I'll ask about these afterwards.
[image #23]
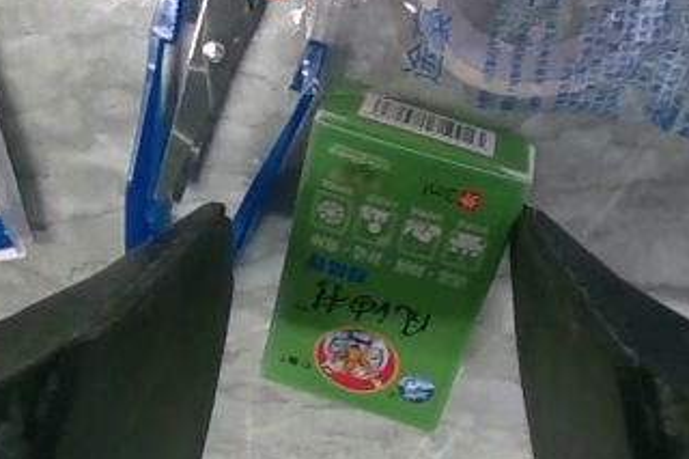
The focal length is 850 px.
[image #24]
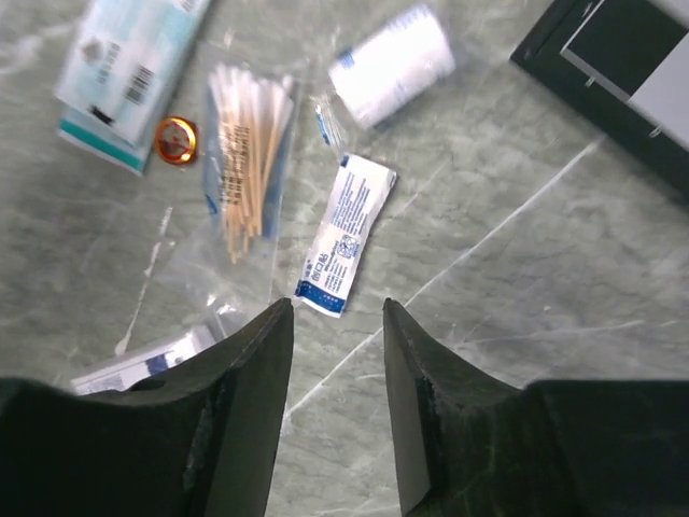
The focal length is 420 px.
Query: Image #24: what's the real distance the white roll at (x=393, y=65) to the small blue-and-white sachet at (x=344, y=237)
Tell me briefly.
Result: Just about 85 mm.
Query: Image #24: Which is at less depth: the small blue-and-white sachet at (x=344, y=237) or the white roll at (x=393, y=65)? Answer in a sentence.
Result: That's the white roll.
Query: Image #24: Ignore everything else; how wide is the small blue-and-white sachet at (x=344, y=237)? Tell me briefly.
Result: Something like 27 mm.
